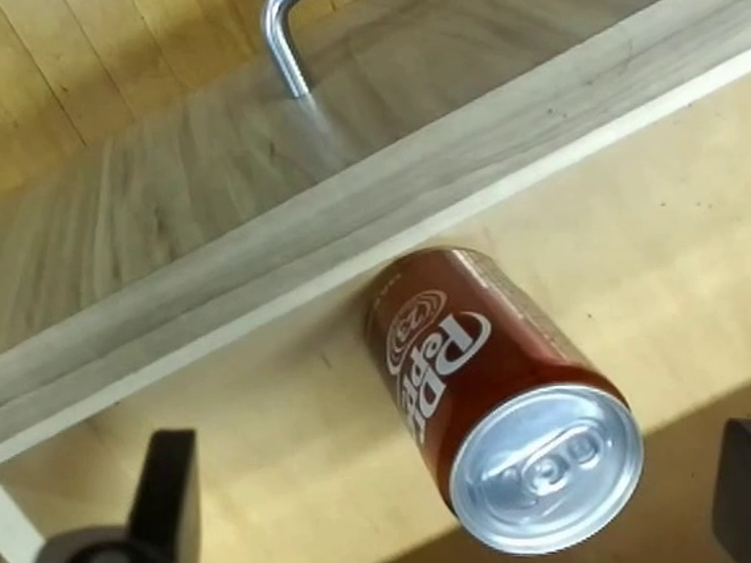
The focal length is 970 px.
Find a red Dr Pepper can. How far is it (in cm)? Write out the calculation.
Pixel: (517, 419)
Opposite edges: (415, 437), (579, 354)
Apparent size = √((579 - 415)² + (437 - 354)²) = 184 px
Physical size ≈ 5.1 cm
Distance from the camera = focal length · physical size / apparent size = 970 · 5.1 / 184 = 26.9 cm
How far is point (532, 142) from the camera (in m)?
0.21
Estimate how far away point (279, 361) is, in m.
0.35
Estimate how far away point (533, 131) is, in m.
0.21
